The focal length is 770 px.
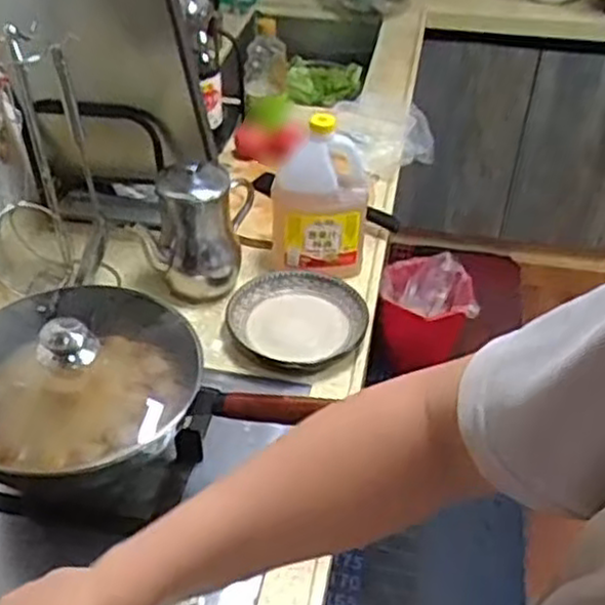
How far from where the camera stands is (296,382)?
1.033 metres

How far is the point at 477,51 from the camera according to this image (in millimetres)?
2103

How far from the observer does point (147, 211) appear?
1268mm

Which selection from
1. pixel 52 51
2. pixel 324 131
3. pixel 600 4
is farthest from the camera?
pixel 600 4

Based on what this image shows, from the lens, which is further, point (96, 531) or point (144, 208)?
point (144, 208)

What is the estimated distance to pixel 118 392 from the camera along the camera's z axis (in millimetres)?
885

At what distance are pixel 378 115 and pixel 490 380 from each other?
4.236 feet

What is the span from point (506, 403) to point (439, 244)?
2241 millimetres

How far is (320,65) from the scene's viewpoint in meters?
2.131

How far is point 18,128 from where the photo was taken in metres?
1.059

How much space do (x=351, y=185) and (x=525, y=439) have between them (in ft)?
2.580

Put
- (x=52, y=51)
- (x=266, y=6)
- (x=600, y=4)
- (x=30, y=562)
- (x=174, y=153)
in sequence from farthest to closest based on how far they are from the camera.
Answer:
1. (x=266, y=6)
2. (x=600, y=4)
3. (x=174, y=153)
4. (x=52, y=51)
5. (x=30, y=562)

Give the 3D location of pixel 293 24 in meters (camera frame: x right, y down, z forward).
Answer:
(-0.025, -0.781, 2.186)

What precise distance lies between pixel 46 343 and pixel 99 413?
0.349ft

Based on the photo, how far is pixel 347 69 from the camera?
6.830 ft

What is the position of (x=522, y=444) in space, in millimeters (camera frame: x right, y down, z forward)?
(108, 69, 378)

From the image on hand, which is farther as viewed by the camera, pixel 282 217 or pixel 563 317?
pixel 282 217

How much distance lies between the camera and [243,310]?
1120mm

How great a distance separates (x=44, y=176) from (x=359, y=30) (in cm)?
129.6

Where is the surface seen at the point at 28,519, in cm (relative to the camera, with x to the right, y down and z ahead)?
(-30.5, 24.1, 85.1)

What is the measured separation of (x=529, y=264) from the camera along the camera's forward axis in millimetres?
2467

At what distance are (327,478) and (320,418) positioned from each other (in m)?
0.038

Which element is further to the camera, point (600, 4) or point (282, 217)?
point (600, 4)
